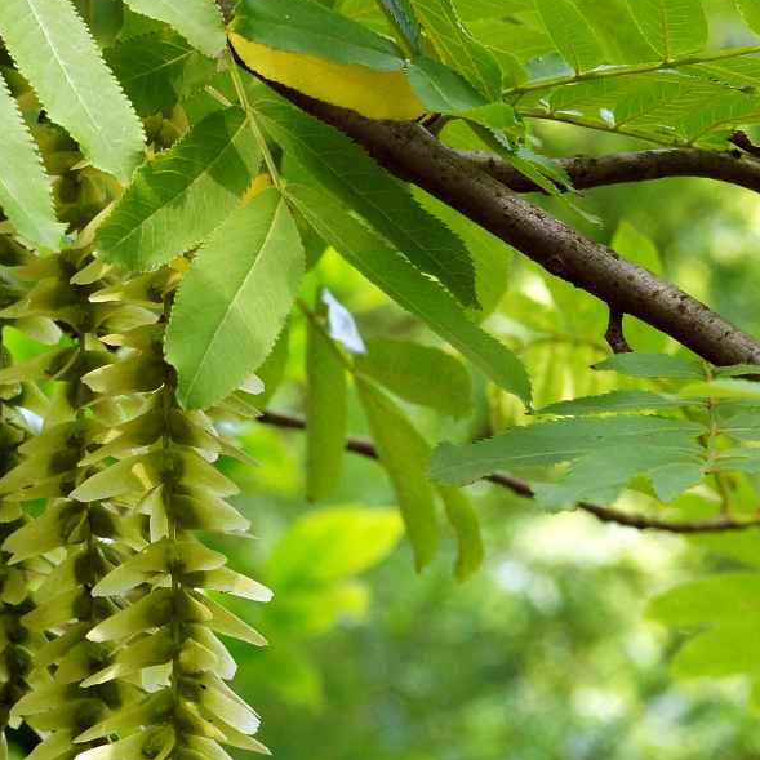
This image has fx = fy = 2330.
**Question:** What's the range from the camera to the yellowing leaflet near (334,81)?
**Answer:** That's 26.1 inches.

